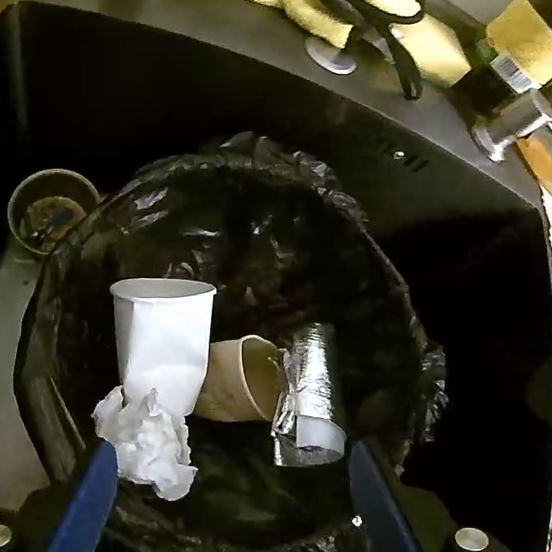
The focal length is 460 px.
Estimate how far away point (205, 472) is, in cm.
31.9
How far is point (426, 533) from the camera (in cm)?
7.9
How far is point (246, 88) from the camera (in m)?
0.258
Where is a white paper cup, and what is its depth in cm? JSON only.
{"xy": [161, 315], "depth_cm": 28.5}
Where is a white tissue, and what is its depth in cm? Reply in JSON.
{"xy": [149, 438], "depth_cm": 26.6}
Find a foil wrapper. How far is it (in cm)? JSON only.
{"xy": [307, 434], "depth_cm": 30.0}
